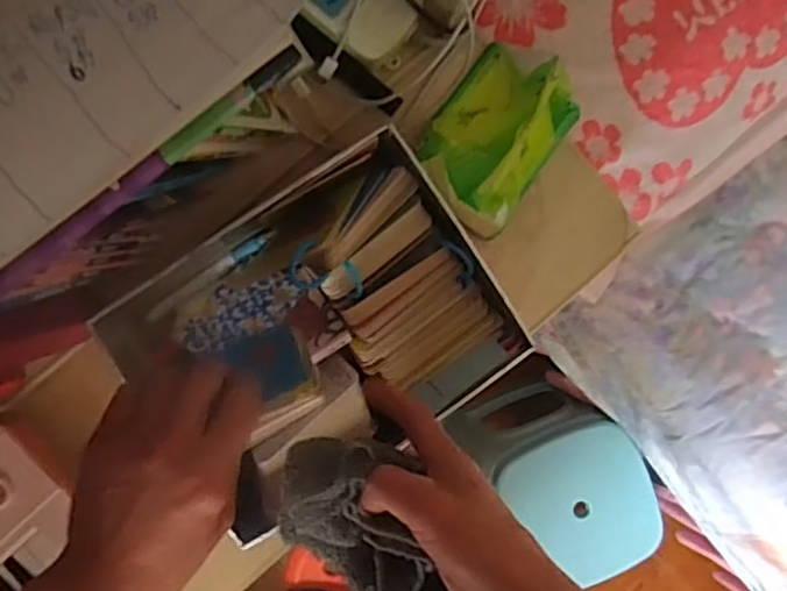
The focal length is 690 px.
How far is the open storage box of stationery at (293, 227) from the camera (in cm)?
49.6
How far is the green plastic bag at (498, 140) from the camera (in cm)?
52.6
